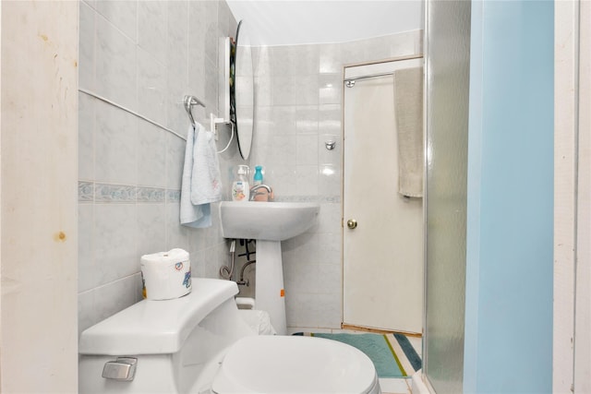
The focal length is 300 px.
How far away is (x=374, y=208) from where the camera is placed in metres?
1.96

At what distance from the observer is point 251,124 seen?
1.98 metres

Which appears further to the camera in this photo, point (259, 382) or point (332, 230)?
point (332, 230)

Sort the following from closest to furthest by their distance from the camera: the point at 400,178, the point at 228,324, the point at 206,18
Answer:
the point at 228,324
the point at 206,18
the point at 400,178

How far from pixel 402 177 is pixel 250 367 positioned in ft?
4.74

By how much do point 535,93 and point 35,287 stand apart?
93 centimetres

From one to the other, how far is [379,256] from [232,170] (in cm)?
110

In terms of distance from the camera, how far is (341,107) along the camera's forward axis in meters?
2.00

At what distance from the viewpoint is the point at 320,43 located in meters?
2.02

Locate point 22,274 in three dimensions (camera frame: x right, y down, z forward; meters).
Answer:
(-0.37, 0.10, 0.40)

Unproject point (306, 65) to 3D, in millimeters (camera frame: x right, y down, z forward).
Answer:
(72, -895, 2033)

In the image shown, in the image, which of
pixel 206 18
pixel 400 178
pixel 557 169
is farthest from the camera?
pixel 400 178

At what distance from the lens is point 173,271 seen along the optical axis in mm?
848

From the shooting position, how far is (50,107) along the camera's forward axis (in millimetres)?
451

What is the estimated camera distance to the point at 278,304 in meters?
1.60

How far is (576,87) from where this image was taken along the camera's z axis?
0.39m

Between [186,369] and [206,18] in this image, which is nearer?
[186,369]

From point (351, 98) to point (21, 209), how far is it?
189 cm

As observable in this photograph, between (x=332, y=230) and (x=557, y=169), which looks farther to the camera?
(x=332, y=230)

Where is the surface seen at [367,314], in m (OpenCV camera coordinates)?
(0.48, 0.78, 1.98)

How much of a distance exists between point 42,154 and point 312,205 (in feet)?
4.12

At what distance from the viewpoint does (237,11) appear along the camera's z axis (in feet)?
5.87

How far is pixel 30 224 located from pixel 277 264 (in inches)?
50.7
